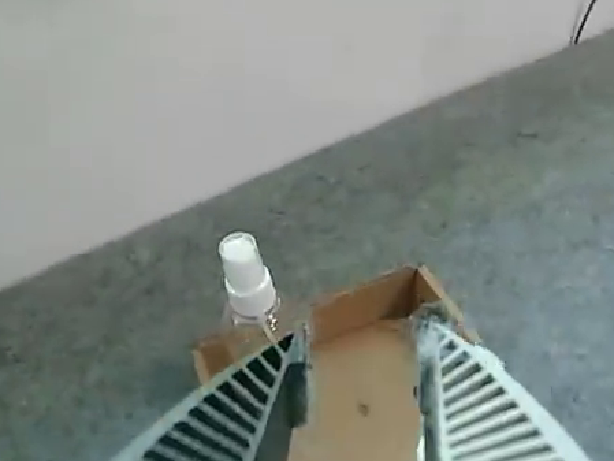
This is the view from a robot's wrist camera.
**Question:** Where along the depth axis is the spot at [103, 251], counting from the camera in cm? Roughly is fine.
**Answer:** Maybe 50 cm.

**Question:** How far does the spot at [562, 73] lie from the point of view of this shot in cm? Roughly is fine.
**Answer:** Around 61 cm.

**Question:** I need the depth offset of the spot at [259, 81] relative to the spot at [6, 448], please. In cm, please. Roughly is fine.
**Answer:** By about 11 cm.

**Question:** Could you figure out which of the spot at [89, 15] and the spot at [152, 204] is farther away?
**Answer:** The spot at [152, 204] is the farther one.

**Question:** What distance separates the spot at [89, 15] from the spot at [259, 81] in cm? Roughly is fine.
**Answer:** Close to 13 cm.

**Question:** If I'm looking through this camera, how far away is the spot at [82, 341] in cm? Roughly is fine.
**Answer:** Estimated at 43 cm.

